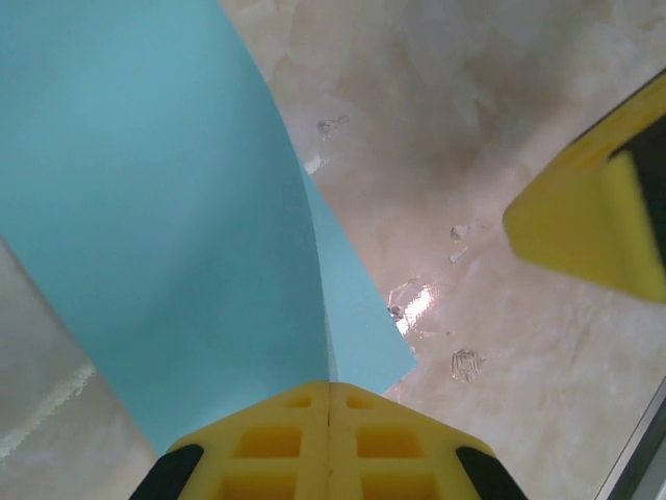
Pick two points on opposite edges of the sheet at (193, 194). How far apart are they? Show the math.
True span ≈ 9.6 cm
Opposite edges: (34, 281), (290, 143)
Span in the image = √((290 − 34)² + (281 − 143)²) = 291 px
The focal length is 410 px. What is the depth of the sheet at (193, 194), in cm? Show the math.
Depth = focal length × true span / span in the image = 410 × 9.6 / 291 = 13.5 cm
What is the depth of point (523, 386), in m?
0.186
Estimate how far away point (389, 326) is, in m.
0.165
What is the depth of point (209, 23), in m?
0.146
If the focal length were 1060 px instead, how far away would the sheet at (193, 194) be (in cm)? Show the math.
Depth = focal length × true span / span in the image = 1060 × 9.6 / 291 = 35.0 cm
